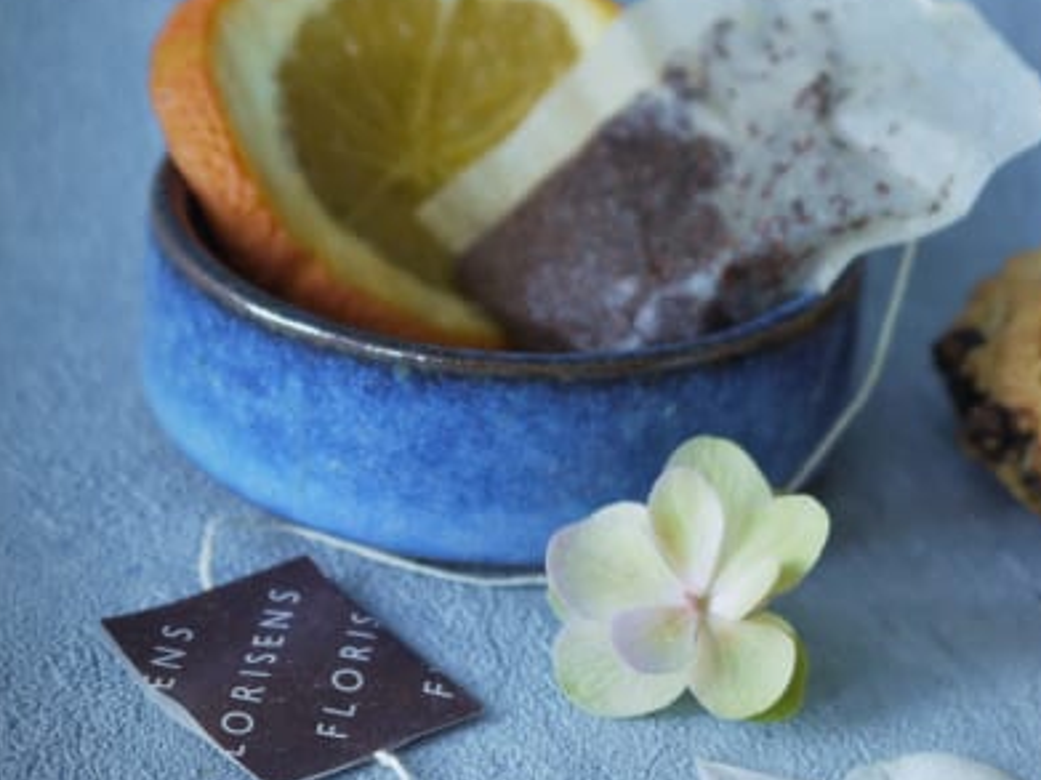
The straight-line distance between the blue ceramic bowl near (456,408) and the black paper tag near (288,674) is 0.04 metres.
The camera is separated from the black paper tag near (288,674) by 0.34 metres.
In camera coordinates, the blue ceramic bowl near (456,408) has a depth of 0.34 metres.
